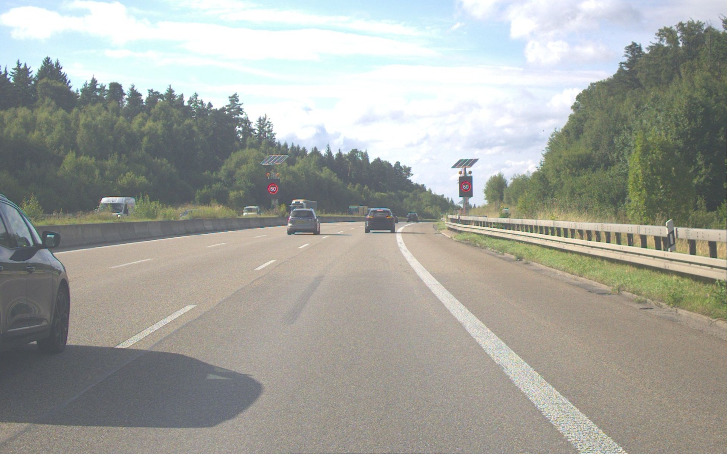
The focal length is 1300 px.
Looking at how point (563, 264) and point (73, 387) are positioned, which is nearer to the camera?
point (73, 387)

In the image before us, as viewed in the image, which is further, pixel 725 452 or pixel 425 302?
pixel 425 302

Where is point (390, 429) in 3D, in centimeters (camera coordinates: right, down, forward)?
(20, 142, 897)

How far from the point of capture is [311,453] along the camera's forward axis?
8.09m

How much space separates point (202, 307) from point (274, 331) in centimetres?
351

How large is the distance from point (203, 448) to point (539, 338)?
7.78 meters

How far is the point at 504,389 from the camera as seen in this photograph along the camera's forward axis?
1083 cm

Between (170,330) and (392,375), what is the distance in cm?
467

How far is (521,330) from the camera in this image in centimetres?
1635

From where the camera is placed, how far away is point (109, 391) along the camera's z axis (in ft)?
34.9

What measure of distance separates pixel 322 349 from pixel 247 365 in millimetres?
1536

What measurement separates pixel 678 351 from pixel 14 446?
26.7ft

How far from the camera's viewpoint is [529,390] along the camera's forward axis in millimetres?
10966

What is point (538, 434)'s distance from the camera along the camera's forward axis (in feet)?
28.9

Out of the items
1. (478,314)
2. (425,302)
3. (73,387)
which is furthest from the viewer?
(425,302)

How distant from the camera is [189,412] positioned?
961 centimetres

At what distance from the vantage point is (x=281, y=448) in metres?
8.24

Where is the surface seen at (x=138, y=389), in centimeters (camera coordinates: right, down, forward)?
(-187, 139, 1086)

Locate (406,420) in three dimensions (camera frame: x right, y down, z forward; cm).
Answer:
(32, 140, 921)

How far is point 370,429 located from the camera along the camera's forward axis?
8948 millimetres

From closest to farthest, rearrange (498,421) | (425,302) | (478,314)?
(498,421), (478,314), (425,302)

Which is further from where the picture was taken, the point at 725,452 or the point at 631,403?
the point at 631,403

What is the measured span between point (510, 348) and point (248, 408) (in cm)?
497
